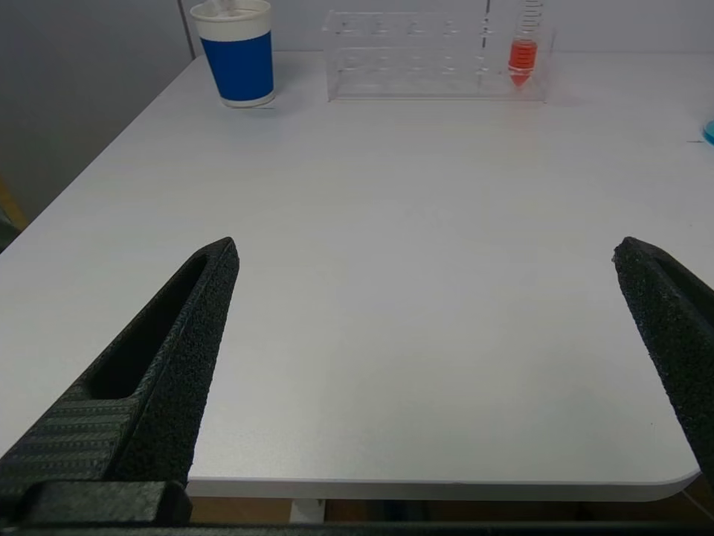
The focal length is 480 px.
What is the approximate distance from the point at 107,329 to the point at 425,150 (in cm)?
29.1

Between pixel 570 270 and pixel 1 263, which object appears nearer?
pixel 570 270

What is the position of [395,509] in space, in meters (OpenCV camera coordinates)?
(0.018, 0.111, 0.219)

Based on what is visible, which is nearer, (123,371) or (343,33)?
(123,371)

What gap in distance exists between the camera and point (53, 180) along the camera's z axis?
925 millimetres

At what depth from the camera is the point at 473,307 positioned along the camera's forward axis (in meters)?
0.286

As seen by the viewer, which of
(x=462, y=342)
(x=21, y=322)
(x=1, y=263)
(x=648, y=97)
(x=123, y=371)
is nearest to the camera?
(x=123, y=371)

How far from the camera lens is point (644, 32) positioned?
0.613 metres

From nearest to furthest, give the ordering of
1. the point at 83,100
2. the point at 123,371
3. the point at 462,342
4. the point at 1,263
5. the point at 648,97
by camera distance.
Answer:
the point at 123,371
the point at 462,342
the point at 1,263
the point at 648,97
the point at 83,100

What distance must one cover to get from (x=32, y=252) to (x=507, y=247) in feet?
1.087

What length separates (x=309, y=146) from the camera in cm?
45.3

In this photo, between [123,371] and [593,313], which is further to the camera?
[593,313]

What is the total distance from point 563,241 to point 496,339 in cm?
10.9

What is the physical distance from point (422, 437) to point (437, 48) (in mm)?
431

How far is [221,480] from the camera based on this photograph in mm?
215

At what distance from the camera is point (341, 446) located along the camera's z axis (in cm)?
22.3

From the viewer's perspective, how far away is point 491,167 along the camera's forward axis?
0.409m

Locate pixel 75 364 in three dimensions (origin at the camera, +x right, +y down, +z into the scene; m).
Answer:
(-0.153, 0.053, 0.271)

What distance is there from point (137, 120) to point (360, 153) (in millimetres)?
248

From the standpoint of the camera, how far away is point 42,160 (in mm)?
895

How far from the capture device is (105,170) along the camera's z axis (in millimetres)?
434

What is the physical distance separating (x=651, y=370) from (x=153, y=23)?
2.479ft

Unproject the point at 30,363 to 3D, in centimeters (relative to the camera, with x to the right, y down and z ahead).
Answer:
(-17.8, 5.2, 27.4)
